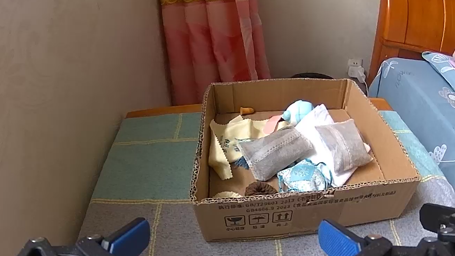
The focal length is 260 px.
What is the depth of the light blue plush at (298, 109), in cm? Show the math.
True span ≈ 4.5 cm
Edges: (286, 121), (307, 101)
Span in the image = √((307 − 286)² + (121 − 101)²) = 29 px
Distance from the camera = focal length × true span / span in the image = 260 × 4.5 / 29 = 40.3 cm
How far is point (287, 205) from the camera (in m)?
0.24
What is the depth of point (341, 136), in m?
0.33
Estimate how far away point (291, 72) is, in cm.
125.1
